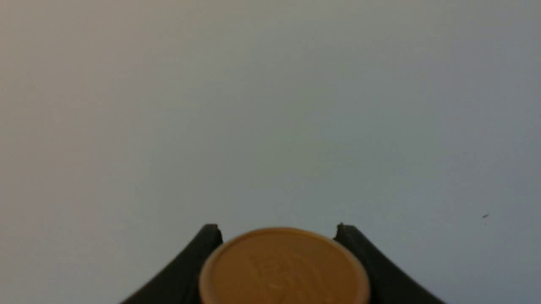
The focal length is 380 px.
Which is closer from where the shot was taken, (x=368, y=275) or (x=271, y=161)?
(x=368, y=275)

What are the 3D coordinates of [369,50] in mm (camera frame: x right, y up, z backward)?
(72, 79, -285)

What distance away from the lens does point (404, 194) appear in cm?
31.8

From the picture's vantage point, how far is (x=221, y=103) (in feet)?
0.924

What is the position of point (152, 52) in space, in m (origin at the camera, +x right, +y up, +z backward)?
(-0.084, 0.074, -0.270)

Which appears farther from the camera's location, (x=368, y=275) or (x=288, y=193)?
(x=288, y=193)

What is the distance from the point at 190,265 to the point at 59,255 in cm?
25.4

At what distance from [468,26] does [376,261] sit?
261 mm

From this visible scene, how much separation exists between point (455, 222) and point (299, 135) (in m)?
0.159

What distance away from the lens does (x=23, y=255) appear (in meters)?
0.293

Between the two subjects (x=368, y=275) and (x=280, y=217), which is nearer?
(x=368, y=275)

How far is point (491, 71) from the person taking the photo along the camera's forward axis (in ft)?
0.970

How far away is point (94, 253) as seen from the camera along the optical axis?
293 millimetres

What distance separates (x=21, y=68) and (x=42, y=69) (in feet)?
0.044

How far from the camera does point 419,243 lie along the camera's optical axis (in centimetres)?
33.3

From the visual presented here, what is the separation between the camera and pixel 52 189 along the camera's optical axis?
28.3cm

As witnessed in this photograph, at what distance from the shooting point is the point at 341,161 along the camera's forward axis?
0.304 meters

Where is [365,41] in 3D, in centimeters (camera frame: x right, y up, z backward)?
(6.9, 8.5, -28.3)

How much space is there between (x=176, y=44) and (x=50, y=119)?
0.346 feet

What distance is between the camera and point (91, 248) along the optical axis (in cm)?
29.2
